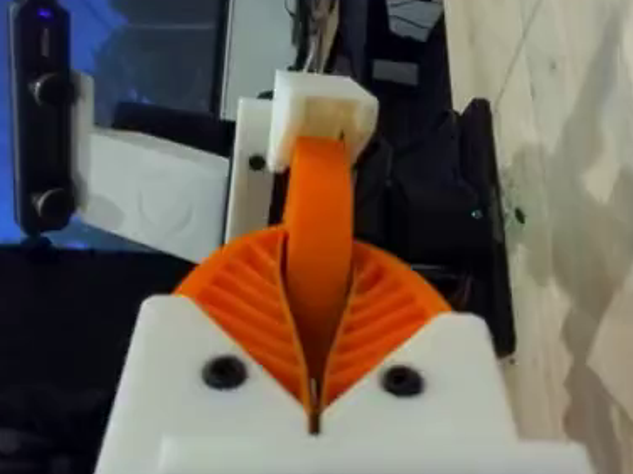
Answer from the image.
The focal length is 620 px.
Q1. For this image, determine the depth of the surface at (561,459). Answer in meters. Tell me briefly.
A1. About 0.11 m.

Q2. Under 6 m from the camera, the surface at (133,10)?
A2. Yes

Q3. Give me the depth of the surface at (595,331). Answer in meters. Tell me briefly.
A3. Looks like 0.33 m.

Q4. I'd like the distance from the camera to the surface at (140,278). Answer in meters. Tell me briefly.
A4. It's about 1.92 m away.

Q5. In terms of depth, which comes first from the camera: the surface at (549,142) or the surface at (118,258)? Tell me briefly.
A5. It looks like the surface at (549,142) is nearer.

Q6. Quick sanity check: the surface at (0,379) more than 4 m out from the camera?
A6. No

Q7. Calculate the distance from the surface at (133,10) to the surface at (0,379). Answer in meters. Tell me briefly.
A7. roughly 1.84 m

